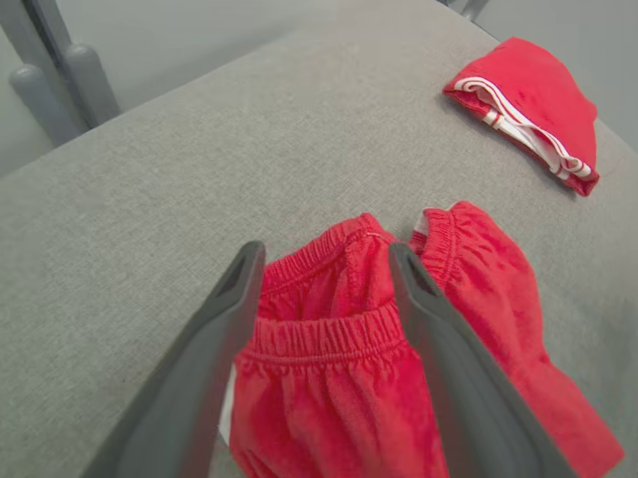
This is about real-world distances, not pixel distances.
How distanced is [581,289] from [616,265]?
6.6 cm

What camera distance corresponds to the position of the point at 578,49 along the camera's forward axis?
0.769 meters

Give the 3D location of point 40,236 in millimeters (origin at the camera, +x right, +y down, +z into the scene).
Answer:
(-179, -2, 214)

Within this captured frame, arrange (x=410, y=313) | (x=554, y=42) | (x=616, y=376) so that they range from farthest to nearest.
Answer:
1. (x=554, y=42)
2. (x=616, y=376)
3. (x=410, y=313)

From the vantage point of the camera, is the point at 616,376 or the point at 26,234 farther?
the point at 616,376

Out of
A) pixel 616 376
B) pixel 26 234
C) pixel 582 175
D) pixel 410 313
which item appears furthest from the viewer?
pixel 582 175

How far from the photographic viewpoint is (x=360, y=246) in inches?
6.86

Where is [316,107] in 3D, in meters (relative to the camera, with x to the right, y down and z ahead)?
(-0.002, -0.122, 0.297)

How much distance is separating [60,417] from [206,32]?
1.959 ft

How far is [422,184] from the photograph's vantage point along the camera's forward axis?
274 mm

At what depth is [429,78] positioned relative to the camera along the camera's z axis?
1.140 feet

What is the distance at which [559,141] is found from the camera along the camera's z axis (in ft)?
0.988

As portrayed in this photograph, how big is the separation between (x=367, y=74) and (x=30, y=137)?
47.8 centimetres

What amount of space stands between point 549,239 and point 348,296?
0.229 meters

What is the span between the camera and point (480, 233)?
20.3 centimetres

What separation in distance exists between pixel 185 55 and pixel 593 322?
2.228 ft

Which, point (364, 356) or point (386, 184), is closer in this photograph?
point (364, 356)

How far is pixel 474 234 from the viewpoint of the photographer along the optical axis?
199 mm

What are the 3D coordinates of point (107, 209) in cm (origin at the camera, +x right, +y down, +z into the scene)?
(-14.4, -2.1, 22.7)

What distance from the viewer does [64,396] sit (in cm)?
17.6

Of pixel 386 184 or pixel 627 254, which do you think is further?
pixel 627 254

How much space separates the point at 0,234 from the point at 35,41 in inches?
12.97

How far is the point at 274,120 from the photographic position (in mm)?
283
